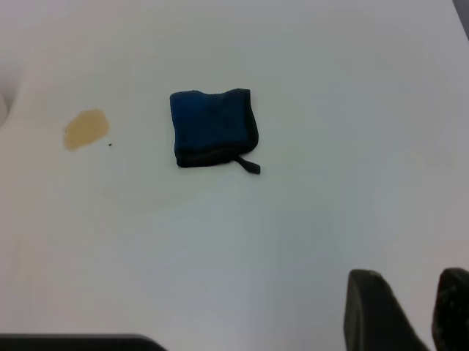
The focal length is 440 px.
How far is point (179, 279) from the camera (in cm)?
47.8
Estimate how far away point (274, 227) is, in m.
0.505
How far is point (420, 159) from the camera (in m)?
0.545
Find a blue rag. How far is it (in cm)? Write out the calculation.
Position in the image: (213, 129)
Opposite edges: (175, 135), (257, 130)
Size in the image = √((257 − 175)² + (135 − 130)²) = 82 px
True size ≈ 10.6 cm
Distance = focal length × true size ÷ size in the image = 440 × 10.6 ÷ 82 = 56.9 cm
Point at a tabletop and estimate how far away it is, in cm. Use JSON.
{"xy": [308, 234], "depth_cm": 49.8}
